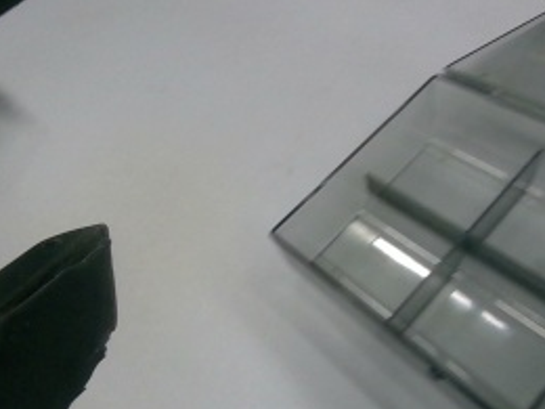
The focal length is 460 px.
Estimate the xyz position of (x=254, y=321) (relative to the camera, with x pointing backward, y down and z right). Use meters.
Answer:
(-0.235, 0.061, -0.009)

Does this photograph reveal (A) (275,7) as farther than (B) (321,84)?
Yes

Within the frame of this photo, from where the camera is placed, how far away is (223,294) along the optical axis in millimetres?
249

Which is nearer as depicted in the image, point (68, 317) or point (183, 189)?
point (68, 317)

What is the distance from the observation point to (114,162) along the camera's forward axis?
34.0 cm

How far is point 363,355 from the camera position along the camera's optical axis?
208 mm

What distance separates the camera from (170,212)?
0.968 ft

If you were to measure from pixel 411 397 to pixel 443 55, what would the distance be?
0.221m

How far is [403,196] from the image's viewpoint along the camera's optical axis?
0.810 feet

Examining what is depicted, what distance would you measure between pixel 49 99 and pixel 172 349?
28.6cm

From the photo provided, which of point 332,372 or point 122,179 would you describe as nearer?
point 332,372

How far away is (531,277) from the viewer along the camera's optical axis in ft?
0.669

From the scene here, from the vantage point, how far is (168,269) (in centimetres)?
27.0

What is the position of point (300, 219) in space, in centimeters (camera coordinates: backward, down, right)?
(-21.6, 0.7, 1.4)

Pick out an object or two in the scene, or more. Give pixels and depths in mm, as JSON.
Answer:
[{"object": "compartment box", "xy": [497, 225], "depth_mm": 223}]

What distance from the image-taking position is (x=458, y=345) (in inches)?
7.80

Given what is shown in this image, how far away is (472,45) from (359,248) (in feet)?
0.553

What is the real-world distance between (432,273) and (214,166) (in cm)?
16.2
